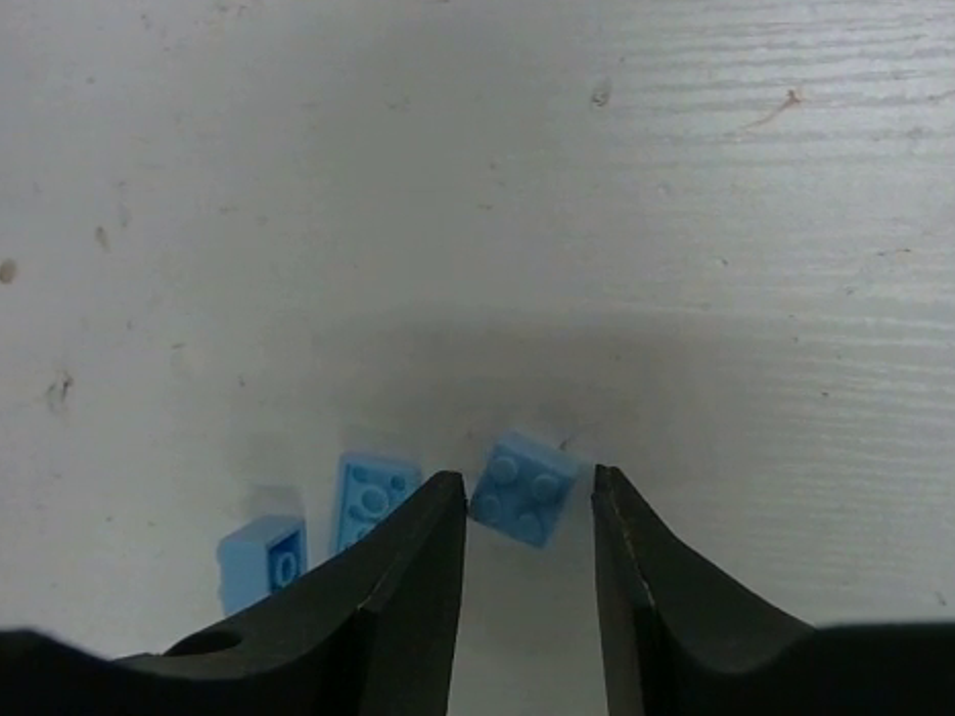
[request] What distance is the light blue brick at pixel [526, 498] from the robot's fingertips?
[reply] 6 millimeters
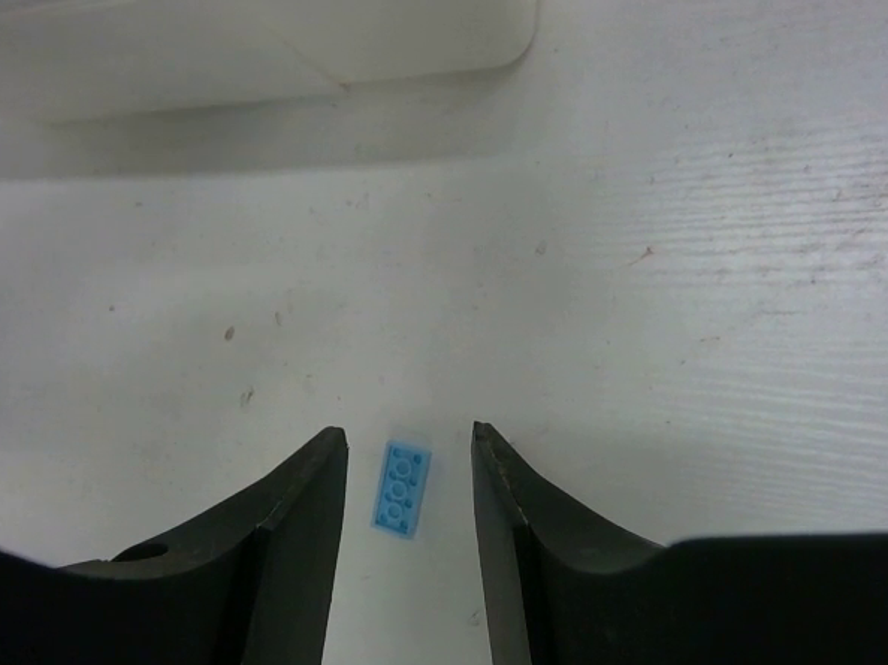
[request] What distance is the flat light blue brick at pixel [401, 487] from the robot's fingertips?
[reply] 63 millimeters
